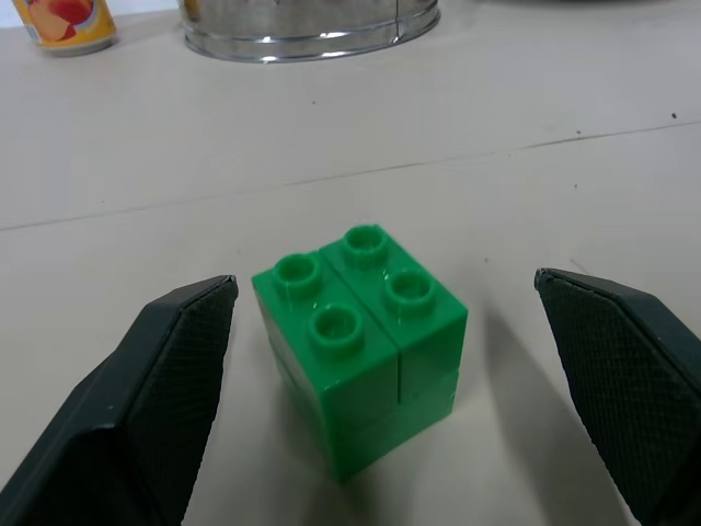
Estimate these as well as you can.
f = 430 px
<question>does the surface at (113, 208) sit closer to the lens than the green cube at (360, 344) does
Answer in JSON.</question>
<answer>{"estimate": false}</answer>
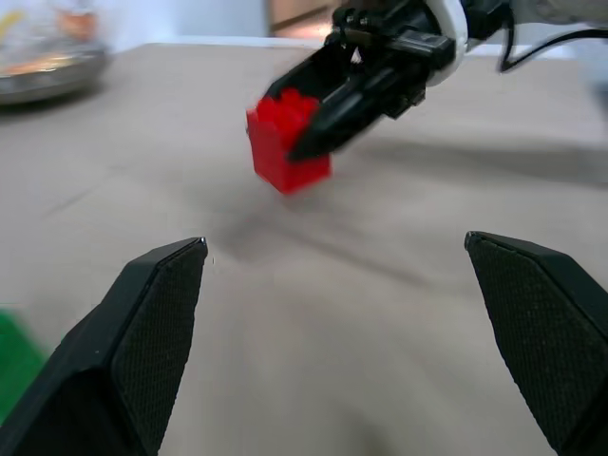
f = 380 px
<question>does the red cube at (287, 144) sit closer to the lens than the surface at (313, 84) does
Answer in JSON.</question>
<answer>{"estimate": true}</answer>
